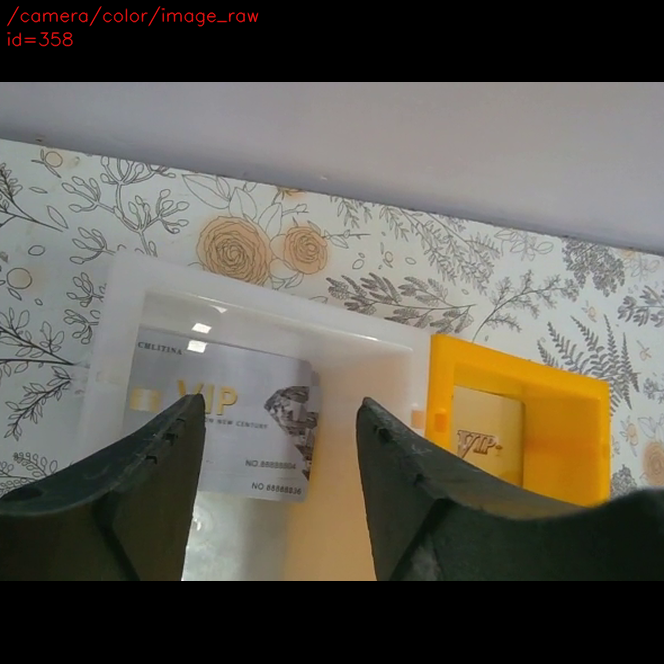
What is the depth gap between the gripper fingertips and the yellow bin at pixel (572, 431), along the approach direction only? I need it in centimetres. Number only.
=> 4.0
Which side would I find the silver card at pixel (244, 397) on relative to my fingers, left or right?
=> left
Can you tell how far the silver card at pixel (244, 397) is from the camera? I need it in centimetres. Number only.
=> 21.1
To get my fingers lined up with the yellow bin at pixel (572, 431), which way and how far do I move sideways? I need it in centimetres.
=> right: 14.6
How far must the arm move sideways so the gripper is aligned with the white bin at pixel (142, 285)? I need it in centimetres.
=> left: 3.9
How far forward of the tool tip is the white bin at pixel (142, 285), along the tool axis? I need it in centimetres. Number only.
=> 2.2
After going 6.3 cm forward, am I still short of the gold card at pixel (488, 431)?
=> no
